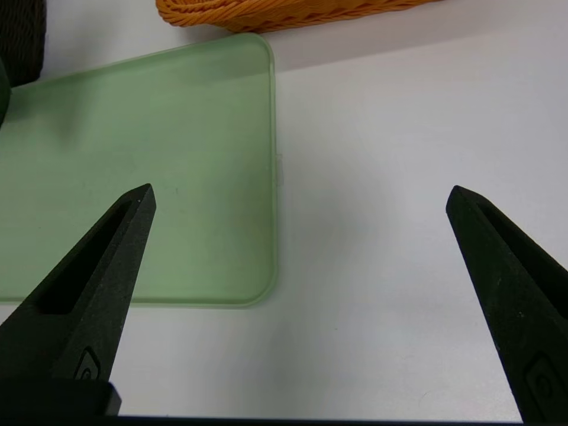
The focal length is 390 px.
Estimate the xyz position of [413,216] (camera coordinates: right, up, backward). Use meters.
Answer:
(0.106, -0.003, -0.321)

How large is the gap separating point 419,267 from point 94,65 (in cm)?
42.6

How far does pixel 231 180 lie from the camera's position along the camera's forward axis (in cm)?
37.2

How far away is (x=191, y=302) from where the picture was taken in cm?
36.1

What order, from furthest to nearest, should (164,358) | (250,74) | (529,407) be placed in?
(250,74) → (164,358) → (529,407)

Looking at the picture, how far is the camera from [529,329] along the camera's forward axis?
0.263 feet

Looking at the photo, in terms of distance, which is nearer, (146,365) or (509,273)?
(509,273)

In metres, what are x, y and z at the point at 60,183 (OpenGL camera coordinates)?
(-0.260, 0.035, -0.433)

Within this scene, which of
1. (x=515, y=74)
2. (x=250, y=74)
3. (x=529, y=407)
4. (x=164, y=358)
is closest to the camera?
(x=529, y=407)

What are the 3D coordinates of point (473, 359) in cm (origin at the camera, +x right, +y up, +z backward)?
(14.1, -11.0, -29.1)

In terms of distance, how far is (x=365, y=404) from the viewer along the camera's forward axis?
305 millimetres

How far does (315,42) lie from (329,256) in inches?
8.16

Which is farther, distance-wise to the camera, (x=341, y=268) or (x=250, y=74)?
(x=250, y=74)

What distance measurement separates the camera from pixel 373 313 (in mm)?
316

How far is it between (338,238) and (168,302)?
17.5cm

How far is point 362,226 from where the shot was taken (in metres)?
0.331

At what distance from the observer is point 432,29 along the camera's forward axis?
346 millimetres

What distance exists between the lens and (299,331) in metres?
0.330

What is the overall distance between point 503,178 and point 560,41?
121 millimetres

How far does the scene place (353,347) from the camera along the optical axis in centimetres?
31.6

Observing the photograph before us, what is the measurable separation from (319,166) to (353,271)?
0.098 meters

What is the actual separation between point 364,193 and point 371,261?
0.193 ft

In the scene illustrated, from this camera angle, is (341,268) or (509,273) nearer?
(509,273)
